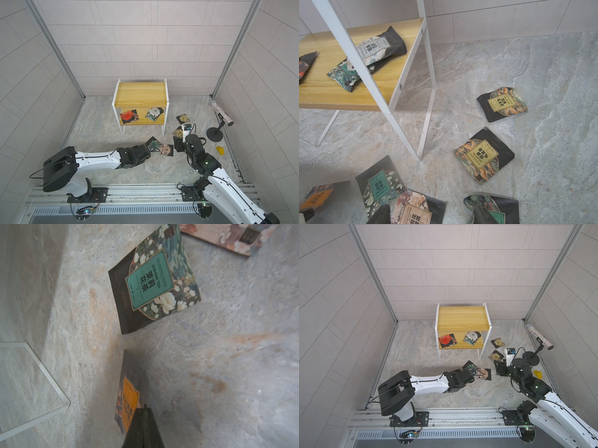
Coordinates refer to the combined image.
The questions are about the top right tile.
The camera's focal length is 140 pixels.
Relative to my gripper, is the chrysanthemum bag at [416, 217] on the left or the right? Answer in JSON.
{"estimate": "left"}

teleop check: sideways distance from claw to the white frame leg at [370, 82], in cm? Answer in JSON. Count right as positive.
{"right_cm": -5.8}

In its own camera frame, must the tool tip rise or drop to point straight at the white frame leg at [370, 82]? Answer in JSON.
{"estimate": "up"}

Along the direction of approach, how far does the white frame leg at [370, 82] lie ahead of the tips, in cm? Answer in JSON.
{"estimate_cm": 7.6}

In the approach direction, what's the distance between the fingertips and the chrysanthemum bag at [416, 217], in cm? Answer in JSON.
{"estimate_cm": 9.6}

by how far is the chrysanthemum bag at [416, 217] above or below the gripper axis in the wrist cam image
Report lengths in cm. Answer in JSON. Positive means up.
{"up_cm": -14.9}

